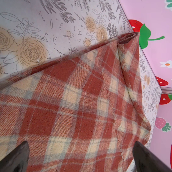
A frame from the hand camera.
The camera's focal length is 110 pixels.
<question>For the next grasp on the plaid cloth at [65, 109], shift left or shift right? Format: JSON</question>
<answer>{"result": "left"}</answer>
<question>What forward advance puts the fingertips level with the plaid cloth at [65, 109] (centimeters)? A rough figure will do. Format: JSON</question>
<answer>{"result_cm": 10}</answer>
